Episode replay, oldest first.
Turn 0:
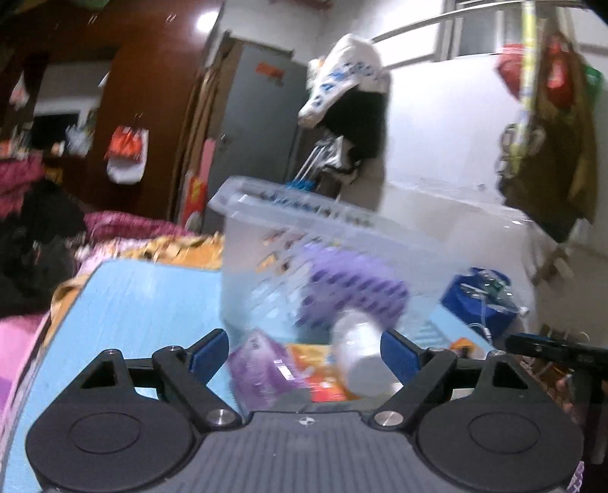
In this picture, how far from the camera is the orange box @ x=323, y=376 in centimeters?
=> 20.1
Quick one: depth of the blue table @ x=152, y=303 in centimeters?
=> 26.5
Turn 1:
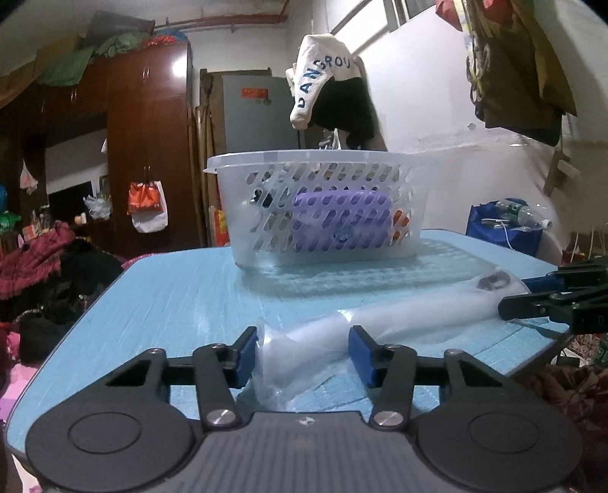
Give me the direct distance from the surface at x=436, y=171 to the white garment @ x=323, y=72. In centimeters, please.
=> 74.4
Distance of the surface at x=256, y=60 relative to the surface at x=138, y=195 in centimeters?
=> 193.3
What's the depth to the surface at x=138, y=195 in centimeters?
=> 205.0
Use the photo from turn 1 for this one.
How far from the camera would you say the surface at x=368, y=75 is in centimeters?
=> 129.7
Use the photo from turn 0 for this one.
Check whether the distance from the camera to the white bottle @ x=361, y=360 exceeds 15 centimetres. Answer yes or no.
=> yes
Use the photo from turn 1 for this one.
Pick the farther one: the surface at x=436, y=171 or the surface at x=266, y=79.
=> surface at x=266, y=79
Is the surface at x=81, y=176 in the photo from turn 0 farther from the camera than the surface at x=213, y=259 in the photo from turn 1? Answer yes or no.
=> yes
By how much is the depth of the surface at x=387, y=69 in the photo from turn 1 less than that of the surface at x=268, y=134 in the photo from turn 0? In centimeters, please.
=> 134.9
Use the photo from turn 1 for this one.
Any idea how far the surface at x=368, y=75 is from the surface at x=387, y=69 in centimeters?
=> 19.1
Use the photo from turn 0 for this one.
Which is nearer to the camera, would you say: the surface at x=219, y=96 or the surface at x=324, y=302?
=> surface at x=324, y=302
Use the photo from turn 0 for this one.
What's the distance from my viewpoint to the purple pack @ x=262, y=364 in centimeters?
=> 17.6
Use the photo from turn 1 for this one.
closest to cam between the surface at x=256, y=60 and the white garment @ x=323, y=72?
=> white garment @ x=323, y=72
